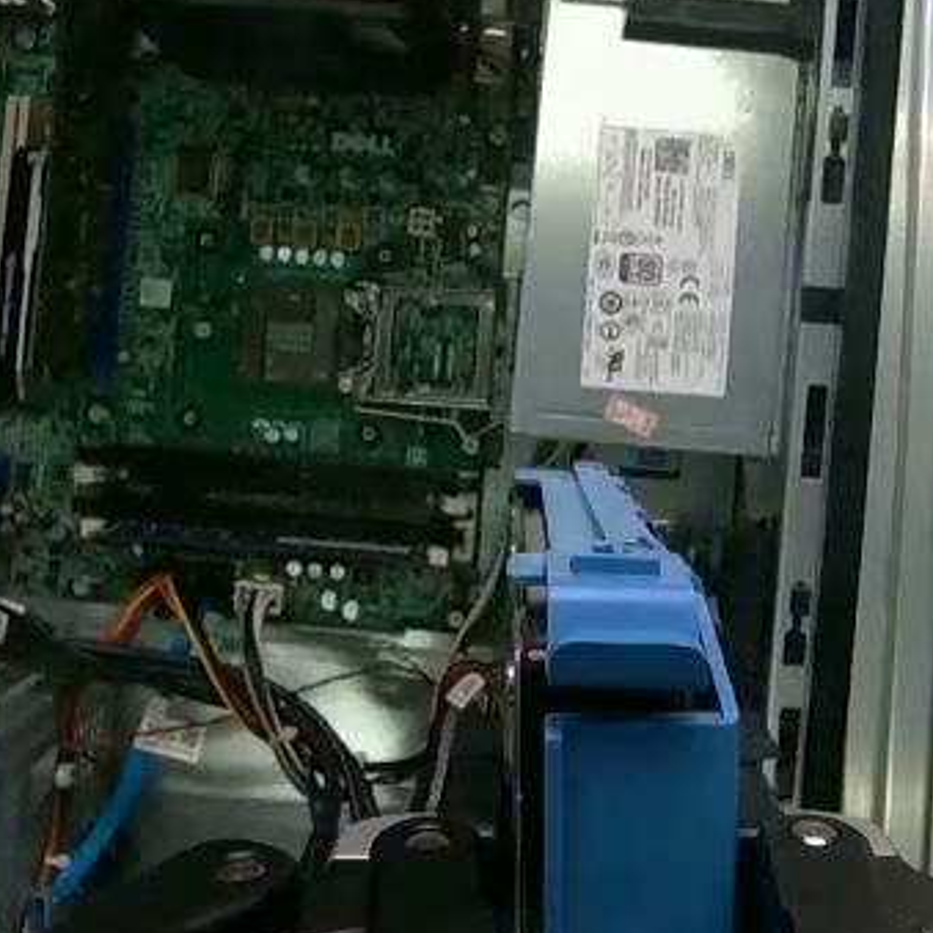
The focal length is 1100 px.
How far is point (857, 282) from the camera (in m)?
0.308
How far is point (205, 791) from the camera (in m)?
0.469
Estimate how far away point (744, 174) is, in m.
0.320
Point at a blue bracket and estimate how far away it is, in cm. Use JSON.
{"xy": [637, 774], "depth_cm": 11.6}
